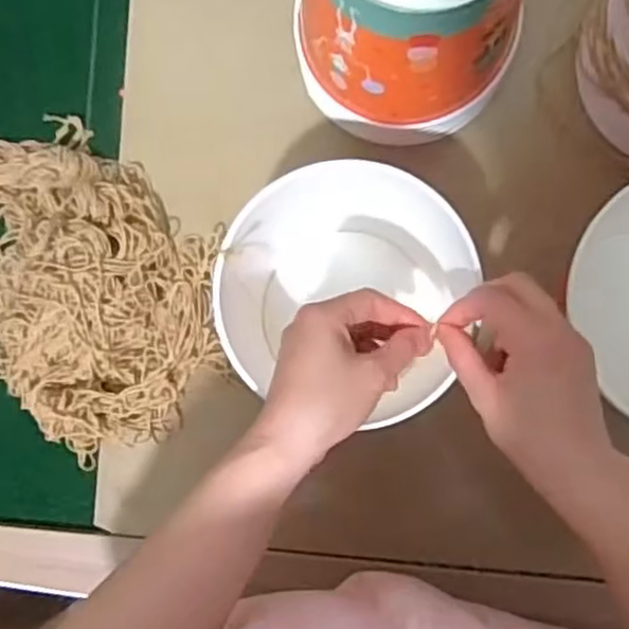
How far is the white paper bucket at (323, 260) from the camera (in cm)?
52.5
